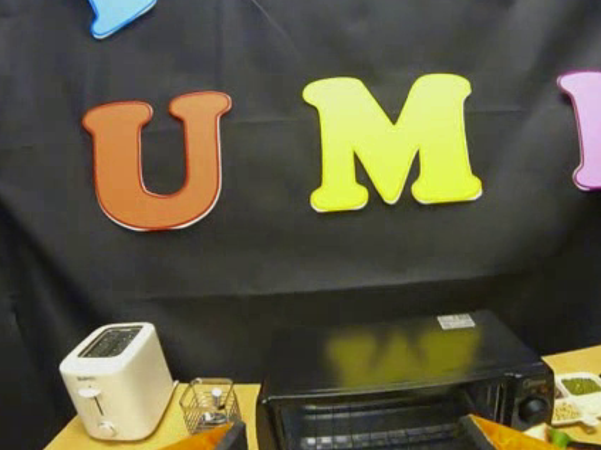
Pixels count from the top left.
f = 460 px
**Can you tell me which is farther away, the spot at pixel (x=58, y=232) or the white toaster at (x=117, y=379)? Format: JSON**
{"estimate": "spot at pixel (x=58, y=232)"}

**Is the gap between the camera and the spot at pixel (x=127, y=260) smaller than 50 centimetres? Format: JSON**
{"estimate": false}

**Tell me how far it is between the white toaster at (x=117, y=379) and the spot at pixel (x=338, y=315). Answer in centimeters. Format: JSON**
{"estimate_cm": 41.8}

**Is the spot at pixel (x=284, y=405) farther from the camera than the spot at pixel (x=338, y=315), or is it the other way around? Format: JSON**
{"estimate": "spot at pixel (x=338, y=315)"}

